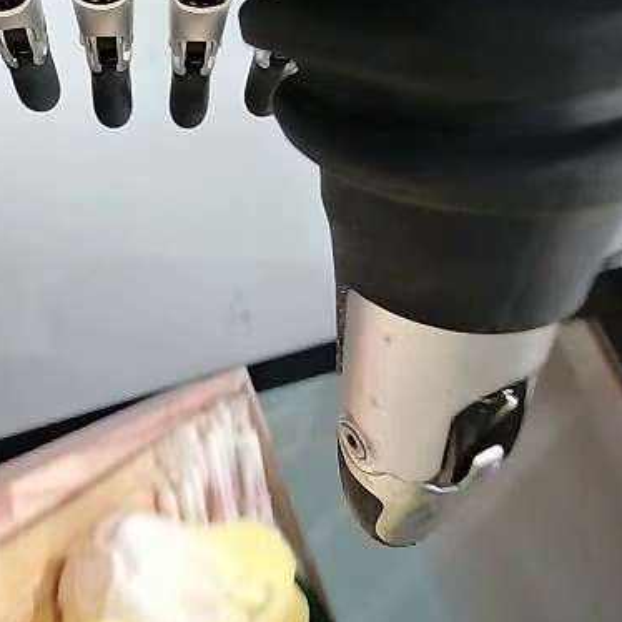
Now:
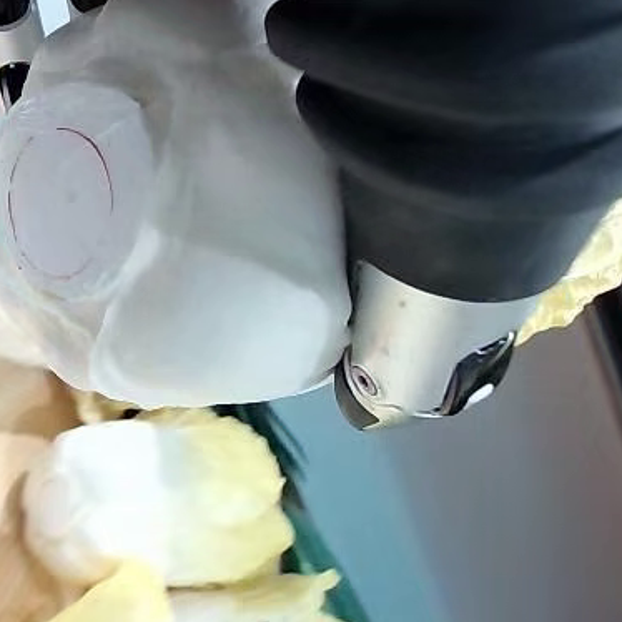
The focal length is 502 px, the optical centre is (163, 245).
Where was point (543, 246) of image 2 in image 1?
on the gripper
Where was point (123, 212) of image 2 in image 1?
out of view
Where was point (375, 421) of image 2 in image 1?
on the gripper
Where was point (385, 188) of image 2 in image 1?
on the gripper
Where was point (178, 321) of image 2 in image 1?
out of view
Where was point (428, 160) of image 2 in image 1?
on the gripper
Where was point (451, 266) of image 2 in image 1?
on the gripper
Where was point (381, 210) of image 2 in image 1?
on the gripper
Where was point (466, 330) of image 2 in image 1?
on the gripper
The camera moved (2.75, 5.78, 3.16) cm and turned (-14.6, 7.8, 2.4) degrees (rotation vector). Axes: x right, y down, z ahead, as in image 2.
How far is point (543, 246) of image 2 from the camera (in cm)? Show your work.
Match in image 1: it moves with the camera, so can't triangulate
Depth ~ 6.7 cm
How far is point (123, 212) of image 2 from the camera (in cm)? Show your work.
Match in image 1: out of view, so can't triangulate
Depth ~ 8.2 cm
